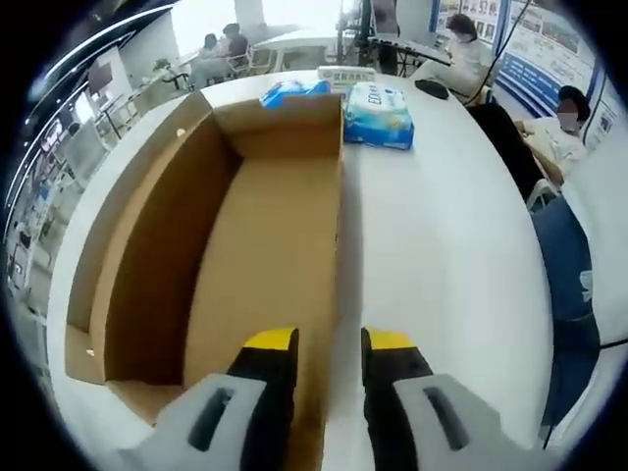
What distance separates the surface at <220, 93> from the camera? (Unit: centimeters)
43.4 centimeters or so.

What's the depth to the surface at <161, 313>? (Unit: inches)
Somewhere near 4.9 inches.

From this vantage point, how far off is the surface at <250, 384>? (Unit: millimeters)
Somewhere near 59 millimeters.

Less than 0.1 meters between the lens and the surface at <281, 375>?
yep

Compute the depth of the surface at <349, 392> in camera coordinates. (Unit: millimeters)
The depth is 131 millimeters.

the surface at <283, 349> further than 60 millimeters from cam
yep

